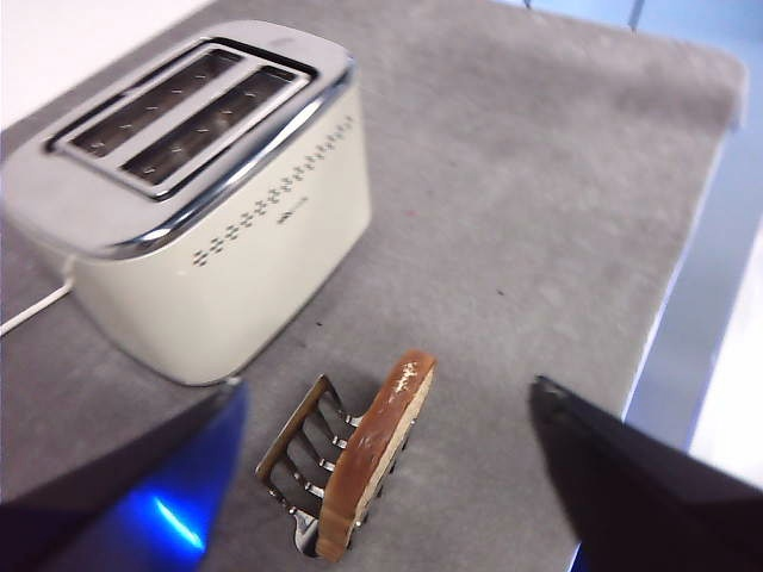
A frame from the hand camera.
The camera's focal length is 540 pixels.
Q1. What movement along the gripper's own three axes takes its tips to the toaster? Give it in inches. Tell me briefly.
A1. You'd move 5 inches left, 0 inches up and 8 inches forward.

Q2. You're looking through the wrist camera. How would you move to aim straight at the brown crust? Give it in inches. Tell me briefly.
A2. Go 0 inches left and 3 inches down.

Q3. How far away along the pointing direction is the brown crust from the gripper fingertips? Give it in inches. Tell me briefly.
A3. Looks like 4 inches.

